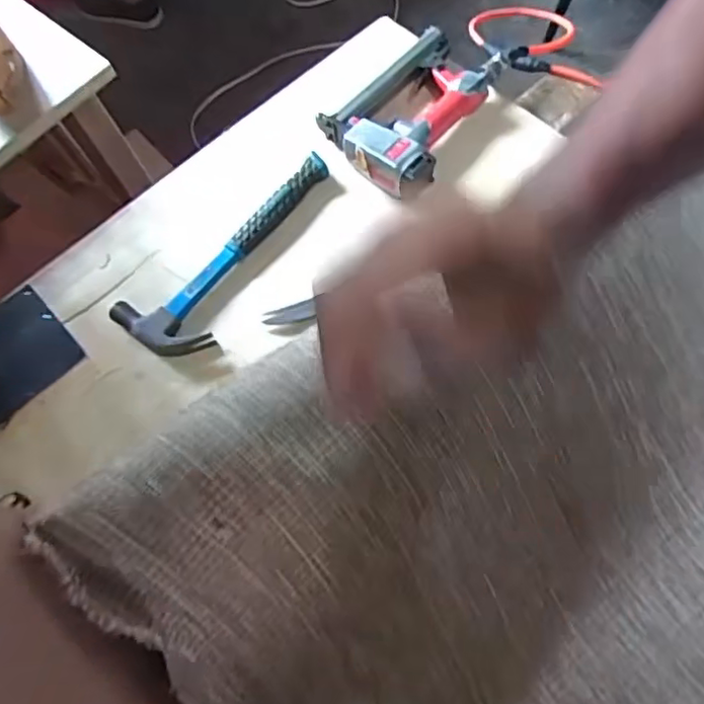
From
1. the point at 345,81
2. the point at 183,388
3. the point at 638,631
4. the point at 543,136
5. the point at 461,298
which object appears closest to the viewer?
the point at 461,298

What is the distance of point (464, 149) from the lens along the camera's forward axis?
0.669 m

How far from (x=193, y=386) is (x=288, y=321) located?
110mm

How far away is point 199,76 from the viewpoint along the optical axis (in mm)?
1415

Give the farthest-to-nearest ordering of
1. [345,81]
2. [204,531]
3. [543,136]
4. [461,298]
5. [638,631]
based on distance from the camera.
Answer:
[345,81] → [543,136] → [638,631] → [204,531] → [461,298]

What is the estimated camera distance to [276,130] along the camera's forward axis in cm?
72.1

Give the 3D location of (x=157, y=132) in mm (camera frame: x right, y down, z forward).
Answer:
(-446, -505, 1412)

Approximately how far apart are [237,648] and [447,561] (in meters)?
0.130

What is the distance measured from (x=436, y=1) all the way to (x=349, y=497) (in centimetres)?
157.0

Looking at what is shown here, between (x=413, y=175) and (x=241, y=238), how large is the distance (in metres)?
0.189

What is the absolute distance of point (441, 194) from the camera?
646 mm

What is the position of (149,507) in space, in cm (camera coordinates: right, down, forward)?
(-10.4, 8.0, 32.2)

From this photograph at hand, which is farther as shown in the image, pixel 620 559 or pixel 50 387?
pixel 50 387

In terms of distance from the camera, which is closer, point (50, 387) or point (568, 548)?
point (568, 548)

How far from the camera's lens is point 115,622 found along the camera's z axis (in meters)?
0.298

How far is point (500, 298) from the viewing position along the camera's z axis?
0.243m

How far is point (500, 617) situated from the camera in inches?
14.90

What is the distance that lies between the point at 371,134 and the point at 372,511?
429mm

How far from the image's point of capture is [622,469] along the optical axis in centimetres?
39.4

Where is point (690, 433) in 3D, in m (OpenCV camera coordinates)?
(0.223, 0.053, 0.399)

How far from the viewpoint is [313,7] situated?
5.026 ft

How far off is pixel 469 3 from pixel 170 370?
1.392 meters
